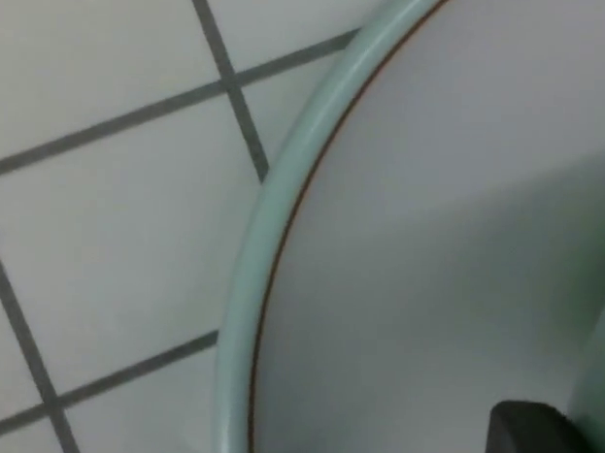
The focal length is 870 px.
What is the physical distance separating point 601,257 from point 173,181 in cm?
7.1

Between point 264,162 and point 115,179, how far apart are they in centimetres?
2.4

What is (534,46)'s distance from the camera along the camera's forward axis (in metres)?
0.138

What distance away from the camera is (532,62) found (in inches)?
5.47

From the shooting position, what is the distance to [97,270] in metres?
0.135

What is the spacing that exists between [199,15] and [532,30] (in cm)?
5.1

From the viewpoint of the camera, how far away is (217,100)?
5.48 inches

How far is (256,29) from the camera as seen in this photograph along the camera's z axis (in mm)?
141

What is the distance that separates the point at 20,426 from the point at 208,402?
0.030 meters

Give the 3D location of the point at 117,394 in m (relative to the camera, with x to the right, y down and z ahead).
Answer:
(-0.029, 0.027, 0.137)

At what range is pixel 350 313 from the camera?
134 millimetres

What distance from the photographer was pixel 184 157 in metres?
0.138

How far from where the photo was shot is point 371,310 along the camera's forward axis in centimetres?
13.5

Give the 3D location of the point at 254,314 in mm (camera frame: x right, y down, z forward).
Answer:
(-7, 13, 128)

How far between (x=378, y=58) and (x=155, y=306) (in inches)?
2.02

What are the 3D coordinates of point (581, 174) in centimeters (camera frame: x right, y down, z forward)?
(4.4, -0.8, 14.4)

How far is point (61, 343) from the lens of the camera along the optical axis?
0.441 feet
